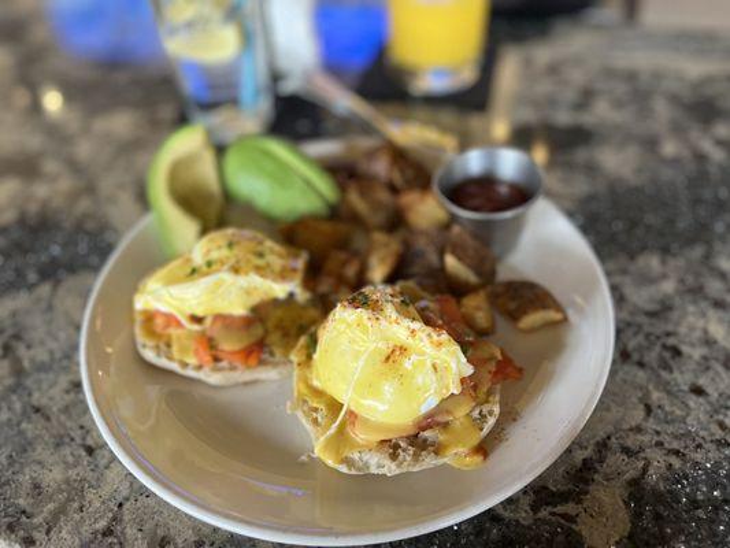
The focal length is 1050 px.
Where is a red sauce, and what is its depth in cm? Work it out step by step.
Position in the image: (488, 195)
Endpoints: (449, 193), (529, 196)
Span in the image = √((529 - 449)² + (196 - 193)²) = 80 px
True span ≈ 4.3 cm
Distance from the camera = focal length × true span / span in the image = 1050 × 4.3 / 80 = 56.4 cm
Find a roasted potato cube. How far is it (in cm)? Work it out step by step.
Position in the image: (526, 304)
Endpoints: (489, 291), (566, 318)
Span in the image = √((566 - 489)² + (318 - 291)²) = 82 px
True span ≈ 4.0 cm
Distance from the camera = focal length × true span / span in the image = 1050 × 4.0 / 82 = 51.2 cm
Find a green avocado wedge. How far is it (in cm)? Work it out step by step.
Position in the image: (184, 189)
Endpoints: (180, 254), (191, 125)
Span in the image = √((191 - 180)² + (254 - 125)²) = 129 px
True span ≈ 7.1 cm
Distance from the camera = focal length × true span / span in the image = 1050 × 7.1 / 129 = 57.8 cm
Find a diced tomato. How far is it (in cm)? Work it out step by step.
Position in the image: (243, 355)
Endpoints: (215, 356), (262, 354)
Span in the image = √((262 - 215)² + (356 - 354)²) = 47 px
True span ≈ 2.3 cm
Distance from the camera = focal length × true span / span in the image = 1050 × 2.3 / 47 = 51.4 cm
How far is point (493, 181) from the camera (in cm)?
57.6
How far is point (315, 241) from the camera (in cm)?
56.3
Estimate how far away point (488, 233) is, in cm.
55.0
